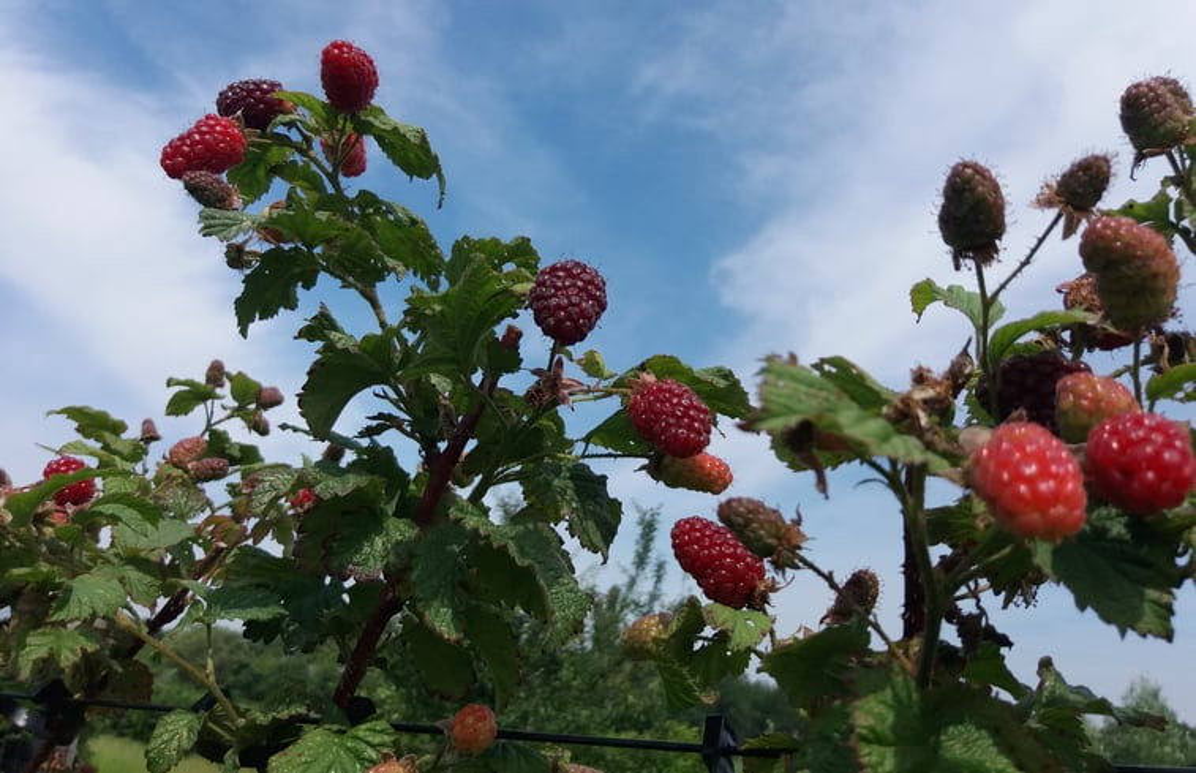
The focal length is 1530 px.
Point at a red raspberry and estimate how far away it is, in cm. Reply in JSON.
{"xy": [1029, 481], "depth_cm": 36.0}
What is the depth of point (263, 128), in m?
0.654
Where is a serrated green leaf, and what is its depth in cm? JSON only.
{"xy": [1119, 571], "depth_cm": 38.8}
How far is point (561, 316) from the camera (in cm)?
52.1
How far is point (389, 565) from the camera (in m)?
0.528
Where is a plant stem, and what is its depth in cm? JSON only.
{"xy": [179, 663], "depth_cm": 58.6}
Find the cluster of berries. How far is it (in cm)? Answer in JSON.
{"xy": [258, 116], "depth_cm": 65.0}
